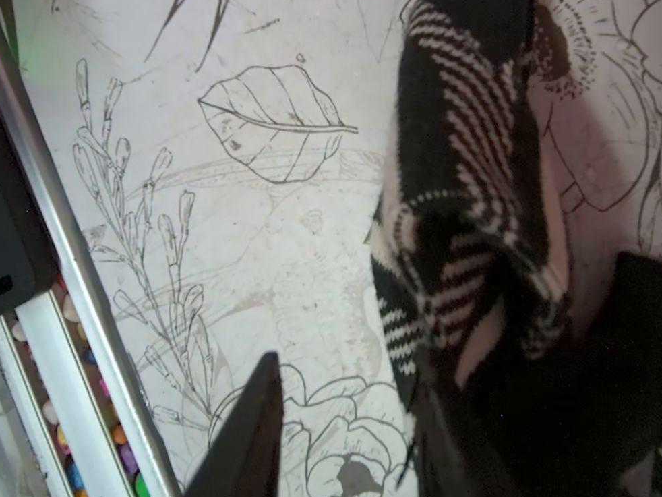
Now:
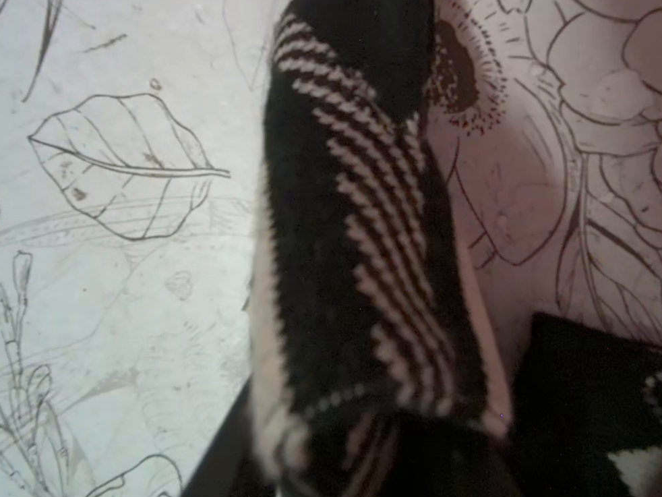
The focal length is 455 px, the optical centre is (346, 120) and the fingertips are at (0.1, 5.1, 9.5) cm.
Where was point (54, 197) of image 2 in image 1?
[215, 148]
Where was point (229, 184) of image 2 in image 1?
[357, 138]
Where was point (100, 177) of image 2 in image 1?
[253, 132]
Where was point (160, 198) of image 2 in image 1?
[299, 149]
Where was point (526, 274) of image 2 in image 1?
[610, 219]
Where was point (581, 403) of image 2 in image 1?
[661, 329]
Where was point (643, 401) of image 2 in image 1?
out of view
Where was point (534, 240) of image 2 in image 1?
[618, 190]
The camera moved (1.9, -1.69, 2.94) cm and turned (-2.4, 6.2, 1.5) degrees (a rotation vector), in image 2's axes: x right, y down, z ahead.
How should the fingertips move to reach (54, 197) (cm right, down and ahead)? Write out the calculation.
Same point in image 1: (215, 148)
Lens distortion: small
Without the rotation = (215, 148) rotated by (2.4, -6.2, -1.5) degrees = (161, 134)
Disparity in x = 161 − 54 = 107 px
Pixels from centre = 161 − 346 = -185 px
Depth = (focal length × move right − pixels from centre × move ahead) / disparity = (455 × 1.9 − (-185) × 2.94) / 107 = (864.5 − (-543.9)) / 107 = 1408.4 / 107 = 13.2 cm
Right of the camera = (x − centre x) × depth / focal length = (54 − 346) × 13.2 / 455 = -8.5 cm
Down from the camera = (y − centre y) × depth / focal length = (197 − 120) × 13.2 / 455 = 2.2 cm
From the fingertips = (right, down, depth) − fingertips = (-8.5, 2.2, 13.2) − (0.1, 5.1, 9.5) = (-8.6, -2.9, 3.7) cm
Is that point where the fingertips would close? no
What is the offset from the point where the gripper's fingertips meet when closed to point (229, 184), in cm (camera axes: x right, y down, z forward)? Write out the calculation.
Same point in image 1: (357, 138)
Lens distortion: small
Without the rotation = (357, 138) rotated by (2.4, -6.2, -1.5) degrees = (308, 119)
Disparity in x = 308 − 229 = 79 px
Pixels from centre = 308 − 346 = -38 px
Depth = (focal length × move right − pixels from centre × move ahead) / disparity = (455 × 1.9 − (-38) × 2.94) / 79 = (864.5 − (-111.72)) / 79 = 976.22 / 79 = 12.4 cm
Right of the camera = (x − centre x) × depth / focal length = (229 − 346) × 12.4 / 455 = -3.2 cm
Down from the camera = (y − centre y) × depth / focal length = (184 − 120) × 12.4 / 455 = 1.7 cm
From the fingertips = (right, down, depth) − fingertips = (-3.2, 1.7, 12.4) − (0.1, 5.1, 9.5) = (-3.3, -3.4, 2.9) cm
Is that point where the fingertips would close? no
